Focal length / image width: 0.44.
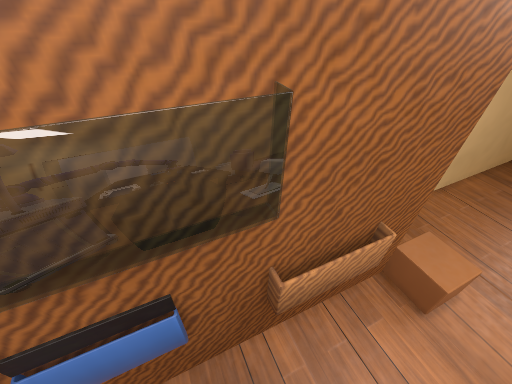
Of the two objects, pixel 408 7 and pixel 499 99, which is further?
pixel 499 99

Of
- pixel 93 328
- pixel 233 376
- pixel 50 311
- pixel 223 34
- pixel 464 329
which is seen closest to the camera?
pixel 223 34

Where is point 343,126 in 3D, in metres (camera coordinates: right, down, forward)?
(0.212, -0.159, 0.577)

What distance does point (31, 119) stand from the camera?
0.316 metres

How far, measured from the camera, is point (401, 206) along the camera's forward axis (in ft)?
3.336

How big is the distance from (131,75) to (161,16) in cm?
8.7

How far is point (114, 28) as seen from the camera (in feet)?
0.979

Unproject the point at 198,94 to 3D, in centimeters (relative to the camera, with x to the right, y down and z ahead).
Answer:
(-9.4, -15.9, 38.9)

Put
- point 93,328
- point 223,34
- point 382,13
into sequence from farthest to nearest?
point 93,328
point 382,13
point 223,34

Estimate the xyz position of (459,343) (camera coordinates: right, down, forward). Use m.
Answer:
(1.056, 0.786, 1.233)

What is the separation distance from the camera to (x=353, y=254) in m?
0.893

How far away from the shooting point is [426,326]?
1294 mm

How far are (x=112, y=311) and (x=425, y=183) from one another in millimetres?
1184

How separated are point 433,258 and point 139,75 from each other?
1624 mm

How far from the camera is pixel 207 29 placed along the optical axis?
34.1 centimetres

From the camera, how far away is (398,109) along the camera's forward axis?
0.628m

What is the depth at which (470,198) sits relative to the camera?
2135 millimetres

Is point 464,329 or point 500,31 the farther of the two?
point 464,329

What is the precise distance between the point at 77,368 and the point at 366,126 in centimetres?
101.0

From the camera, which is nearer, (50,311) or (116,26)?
(116,26)

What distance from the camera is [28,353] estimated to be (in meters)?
0.561

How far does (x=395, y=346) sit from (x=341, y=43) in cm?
143.0

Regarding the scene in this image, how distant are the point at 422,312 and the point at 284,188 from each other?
1333 mm
